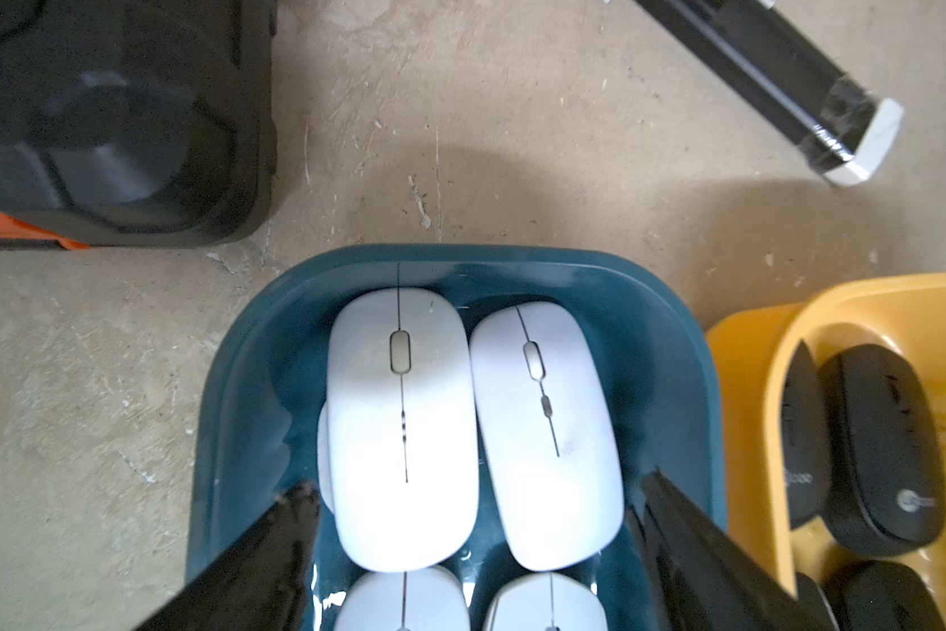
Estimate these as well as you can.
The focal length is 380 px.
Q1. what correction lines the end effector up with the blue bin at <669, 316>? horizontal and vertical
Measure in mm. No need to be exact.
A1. 64 right and 19 up

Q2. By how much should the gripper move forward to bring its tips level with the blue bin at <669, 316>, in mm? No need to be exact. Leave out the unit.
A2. 53

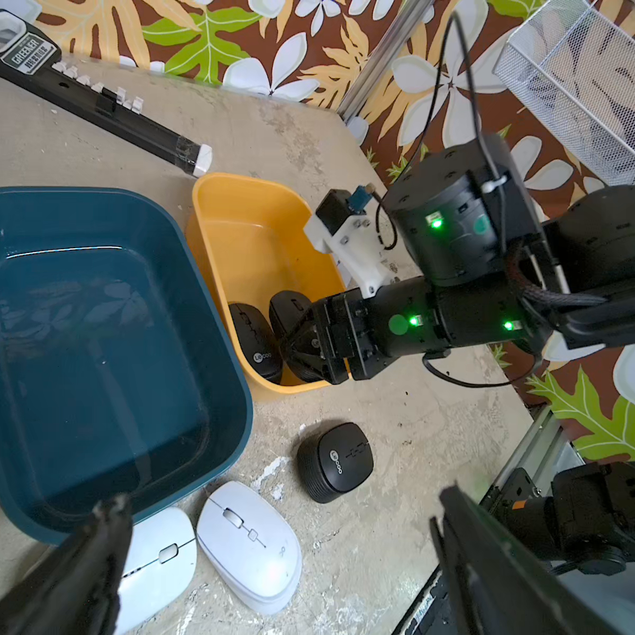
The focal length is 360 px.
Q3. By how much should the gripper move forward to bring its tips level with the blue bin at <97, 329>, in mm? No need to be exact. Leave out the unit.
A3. 209

